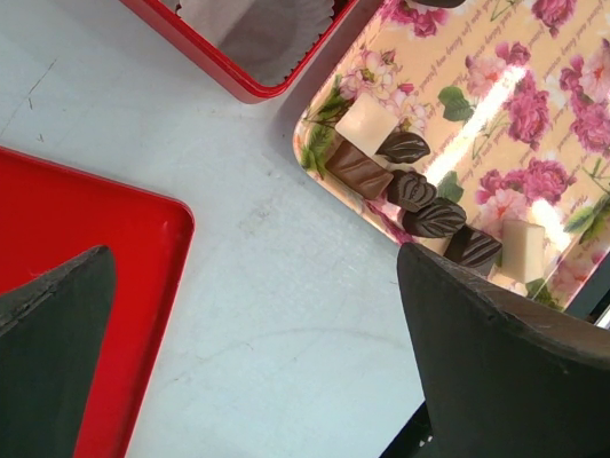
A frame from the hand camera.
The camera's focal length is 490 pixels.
What's the lateral misalignment of the floral tray at (559, 141) relative to the jaws? Report lengths in cm. Digits only. Use signs: + is right. Answer: +19.3
For alignment with the red box at (248, 89), what lateral step should the arm take? Report lengths in cm. Digits only. Positive means right. Answer: -0.3
Can you tell me the distance from the gripper's fingers to the paper cup at (255, 4)? Report lengths in cm. Digits only. Answer: 17.7
If the end effector travels 7 cm straight along where it's pointed, does it stop short of the red box at (248, 89)? Answer: yes
